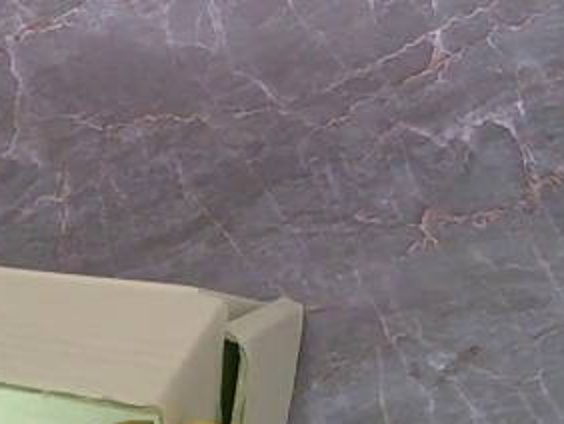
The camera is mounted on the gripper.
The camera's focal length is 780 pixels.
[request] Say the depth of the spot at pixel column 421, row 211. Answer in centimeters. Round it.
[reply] about 23cm
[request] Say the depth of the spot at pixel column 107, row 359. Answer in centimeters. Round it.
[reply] about 10cm
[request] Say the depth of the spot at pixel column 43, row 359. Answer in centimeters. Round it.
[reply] about 10cm
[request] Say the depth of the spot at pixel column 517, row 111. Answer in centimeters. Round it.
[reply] about 24cm
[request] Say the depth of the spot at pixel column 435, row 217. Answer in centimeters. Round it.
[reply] about 23cm
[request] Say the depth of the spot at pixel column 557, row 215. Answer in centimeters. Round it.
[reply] about 23cm
